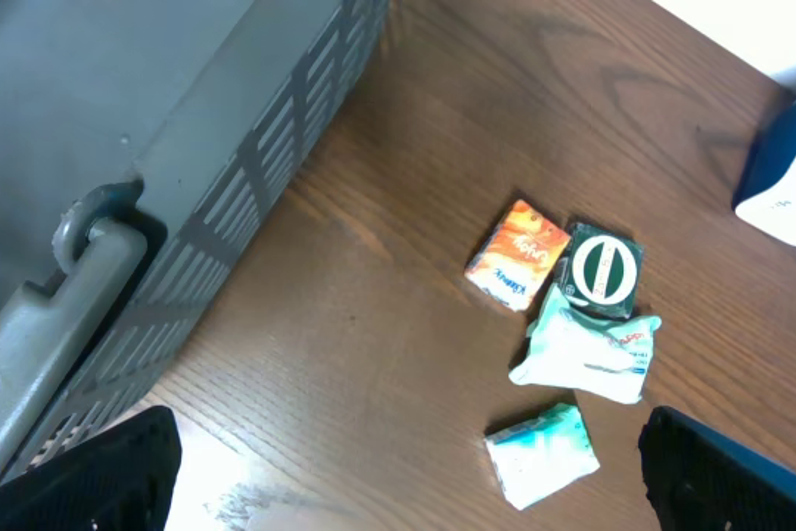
For alignment with the grey basket located at (214, 145), how should the TCP move sideways and vertically in the tool frame in meters?
Answer: Left: 0.043m, then up: 0.049m
Give me the side offset to the packet located at (590, 353), measured from the fingertips. Answer in meters.
Answer: Right: 0.141m
How far ahead of your fingertips is the packet located at (590, 353), counting only the way the gripper faces in meters?
Answer: 0.228m
